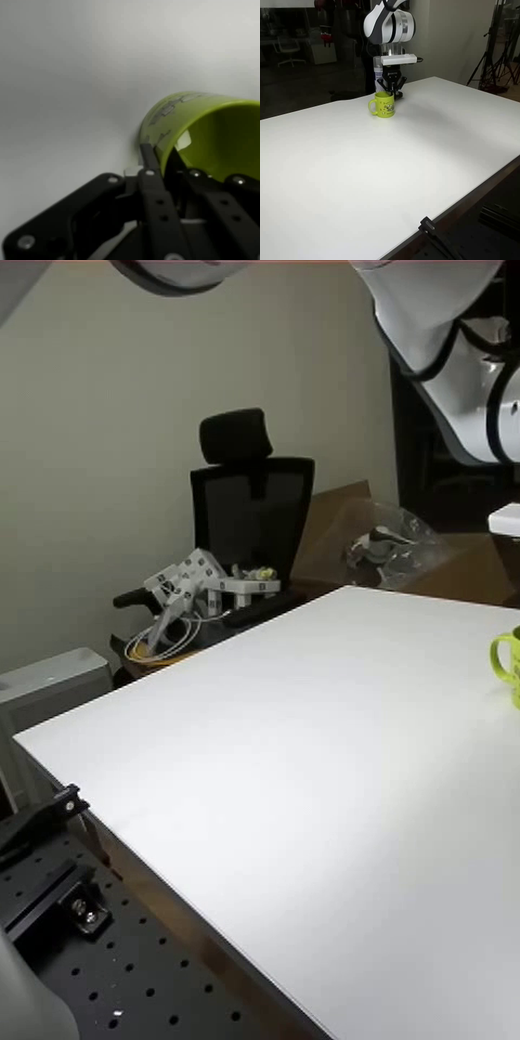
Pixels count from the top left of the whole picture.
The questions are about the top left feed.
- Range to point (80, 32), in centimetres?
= 21.6
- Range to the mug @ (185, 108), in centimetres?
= 17.3
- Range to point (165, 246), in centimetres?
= 7.5
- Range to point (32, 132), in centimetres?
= 22.8
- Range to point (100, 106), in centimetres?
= 23.0
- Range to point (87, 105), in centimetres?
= 22.9
